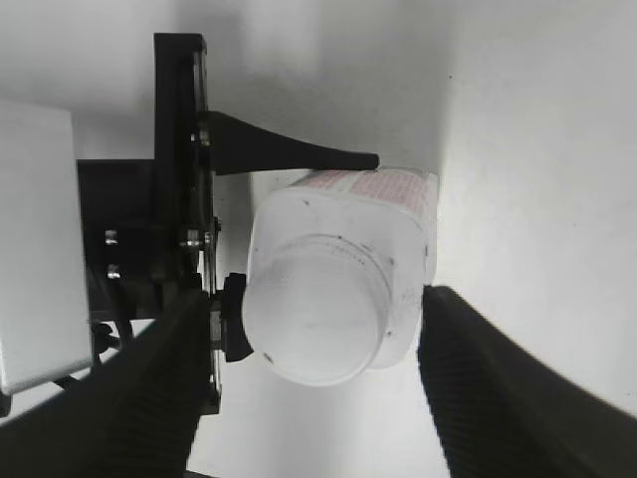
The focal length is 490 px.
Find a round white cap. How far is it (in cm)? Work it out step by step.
Position in the image: (315, 313)
Edge pixels: (268, 361), (370, 258)
Span in pixels = √((370 - 268)² + (361 - 258)²) = 145 px
Real span ≈ 3.6 cm
Depth = focal length × real span / span in pixels = 490 × 3.6 / 145 = 12.2 cm
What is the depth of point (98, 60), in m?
0.239
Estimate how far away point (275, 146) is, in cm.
18.0
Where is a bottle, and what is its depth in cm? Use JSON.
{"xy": [341, 259], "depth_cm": 11.8}
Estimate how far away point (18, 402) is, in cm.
32.3
